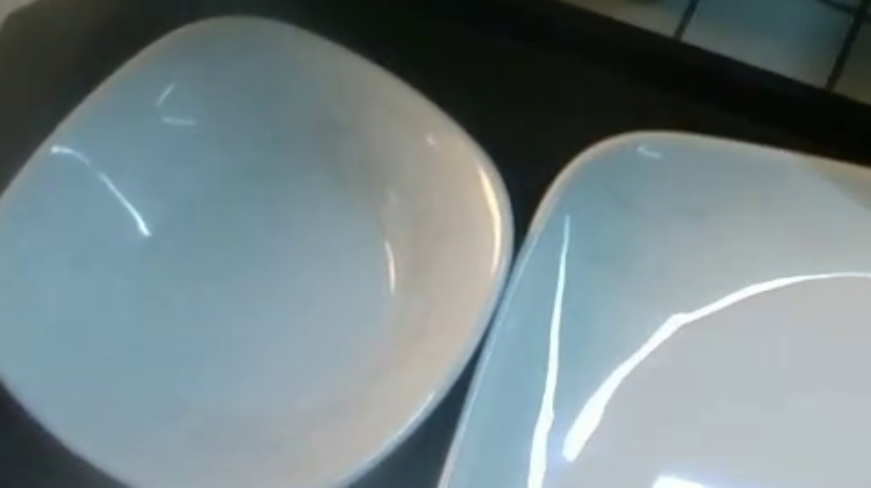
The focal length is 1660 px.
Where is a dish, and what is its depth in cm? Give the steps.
Position in the image: (235, 271)
Edge pixels: (80, 454), (405, 86)
Size in the image = sqrt((405 - 80)^2 + (454 - 86)^2) = 491 px
True size: about 12.5 cm
Distance from the camera = focal length * true size / size in the image = 1660 * 12.5 / 491 = 42.3 cm
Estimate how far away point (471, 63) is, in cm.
48.4
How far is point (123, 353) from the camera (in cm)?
43.5
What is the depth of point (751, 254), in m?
0.455
